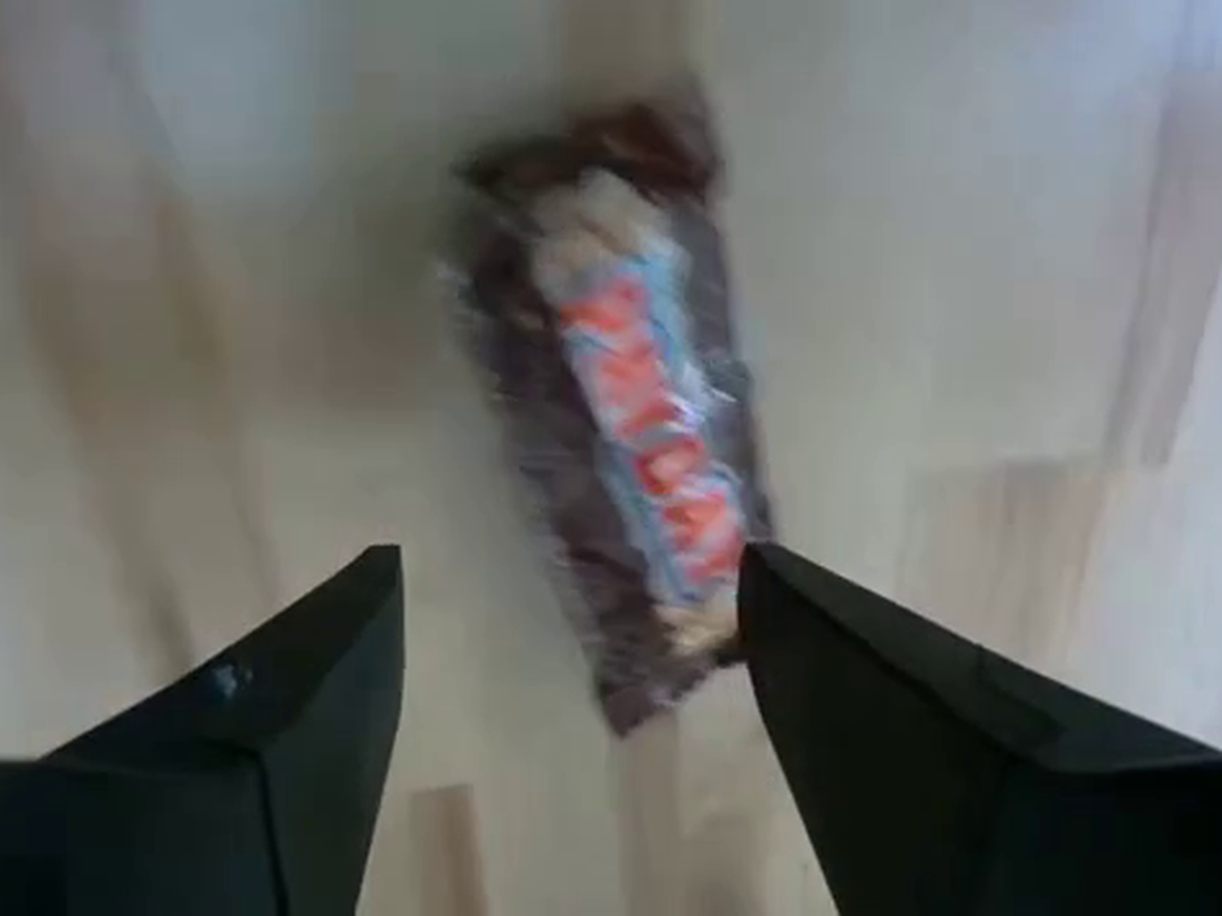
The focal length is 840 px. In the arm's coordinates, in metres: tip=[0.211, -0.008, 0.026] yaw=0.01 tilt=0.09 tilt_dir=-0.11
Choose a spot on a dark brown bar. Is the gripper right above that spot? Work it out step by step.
Dark brown bar: at (629, 397)
Going straight down, the gripper lands at: (570, 513)
Error right in the picture ≈ 0.008 m
Error up in the picture ≈ 0.019 m
Picture right, in the arm's axes = (cos(yaw), sin(yaw)) = (cos(0.01), sin(0.01)) = (1.000, 0.010)
Picture up, in the arm's axes = (-sin(yaw), cos(yaw)) = (-0.010, 1.000)
Move = error right × picture right + error up × picture up = 0.008 × (1.000, 0.010) + 0.019 × (-0.010, 1.000) = (0.008, 0.019) m
Goal = tip + move = (0.211, -0.008) + (0.008, 0.019) = (0.219, 0.011) m
Length of the move = √(0.008² + 0.019²) = 0.021 m
Lined up (within 0.02 m)? 0.021 ≥ 0.02, so no
